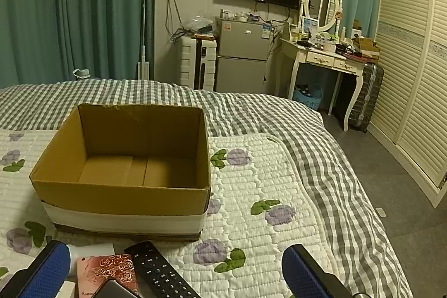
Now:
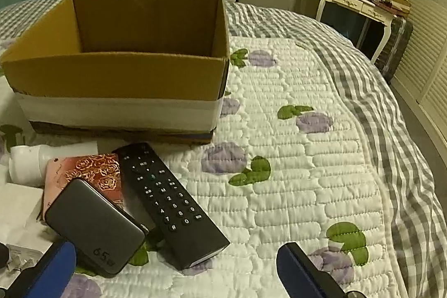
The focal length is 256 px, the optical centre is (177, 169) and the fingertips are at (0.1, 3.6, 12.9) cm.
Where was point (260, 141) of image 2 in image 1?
[237, 236]
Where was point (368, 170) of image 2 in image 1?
[323, 247]
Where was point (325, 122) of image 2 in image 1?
[288, 213]
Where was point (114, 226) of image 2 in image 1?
out of view
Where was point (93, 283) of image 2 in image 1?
out of view
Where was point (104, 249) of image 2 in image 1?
out of view
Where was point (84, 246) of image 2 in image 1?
out of view
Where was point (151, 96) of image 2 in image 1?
[154, 214]
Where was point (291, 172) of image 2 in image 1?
[260, 258]
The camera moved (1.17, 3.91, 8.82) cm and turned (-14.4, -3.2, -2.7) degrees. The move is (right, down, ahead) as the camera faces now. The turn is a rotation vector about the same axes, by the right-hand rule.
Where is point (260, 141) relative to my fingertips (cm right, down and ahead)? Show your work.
In image 1: (237, 236)
Lens distortion: too large to triangulate
Estimated depth ~ 25.9 cm
Right of the camera ~ 8.8 cm
Down from the camera ~ -2.9 cm
From the fingertips = (right, down, depth) - fingertips = (8.8, -2.9, 25.9) - (0.1, 3.6, 12.9) = (8.7, -6.5, 13.0) cm
If I closed now, would that point be between the fingertips? no
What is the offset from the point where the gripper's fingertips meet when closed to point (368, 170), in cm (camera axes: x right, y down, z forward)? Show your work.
In image 1: (323, 247)
Lens distortion: too large to triangulate
Estimated depth ~ 20.9 cm
Right of the camera ~ 19.7 cm
Down from the camera ~ 0.0 cm
From the fingertips = (right, down, depth) - fingertips = (19.7, 0.0, 20.9) - (0.1, 3.6, 12.9) = (19.6, -3.6, 8.0) cm
If I closed now, would that point be between the fingertips? no
